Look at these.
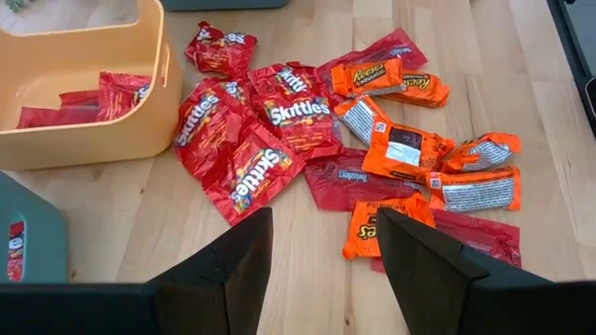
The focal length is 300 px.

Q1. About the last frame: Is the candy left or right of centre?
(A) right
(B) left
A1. (A)

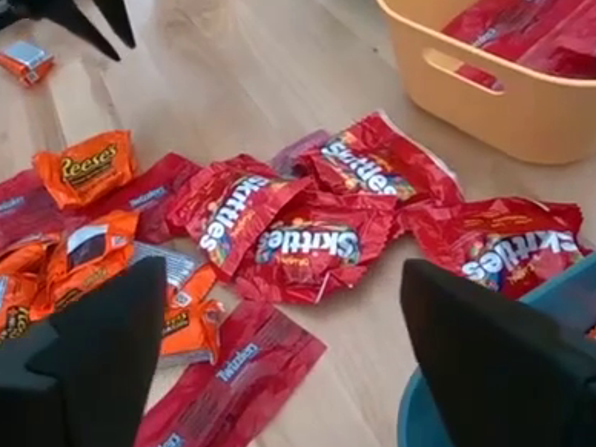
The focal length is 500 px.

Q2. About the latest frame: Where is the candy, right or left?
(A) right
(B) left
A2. (B)

